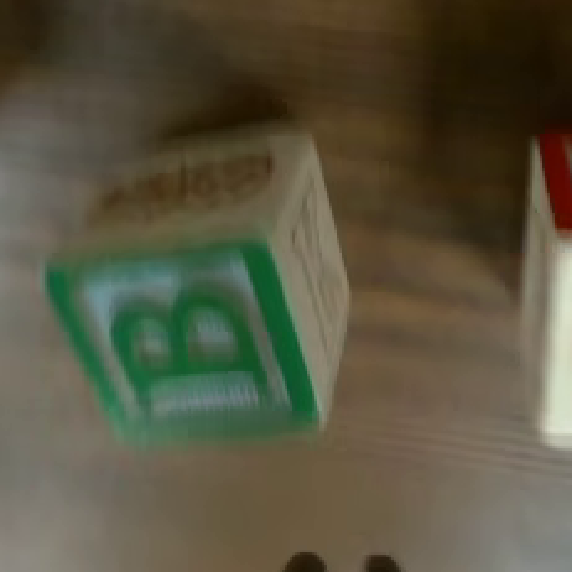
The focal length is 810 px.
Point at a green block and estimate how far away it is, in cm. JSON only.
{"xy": [174, 313], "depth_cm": 9.8}
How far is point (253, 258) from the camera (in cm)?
9.3
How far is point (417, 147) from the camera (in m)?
0.115
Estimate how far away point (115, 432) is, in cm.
15.7
